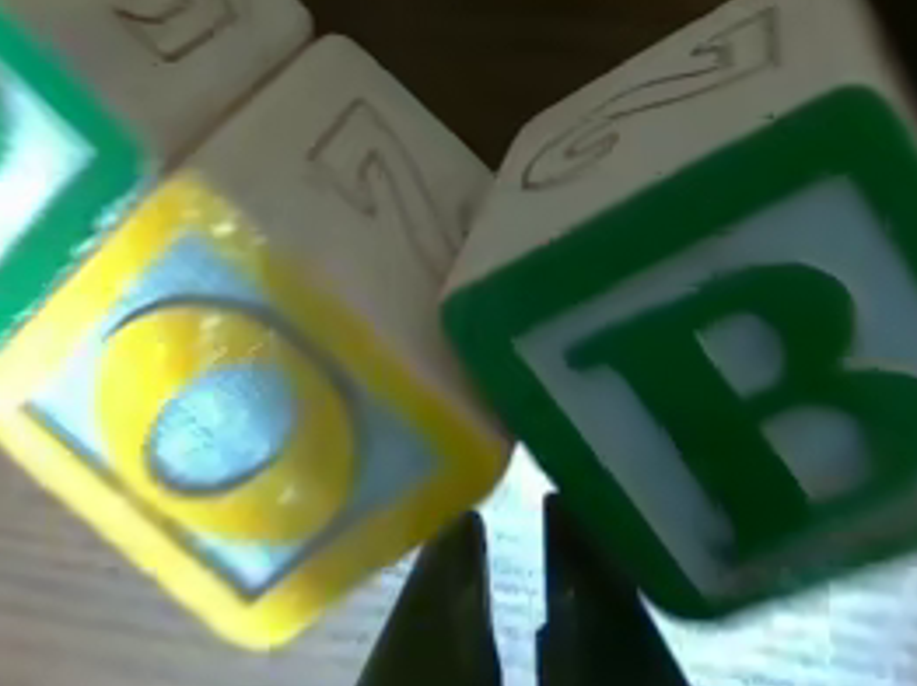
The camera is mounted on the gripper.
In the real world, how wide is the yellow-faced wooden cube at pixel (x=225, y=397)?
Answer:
40 millimetres
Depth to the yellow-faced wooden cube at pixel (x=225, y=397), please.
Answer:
76 millimetres
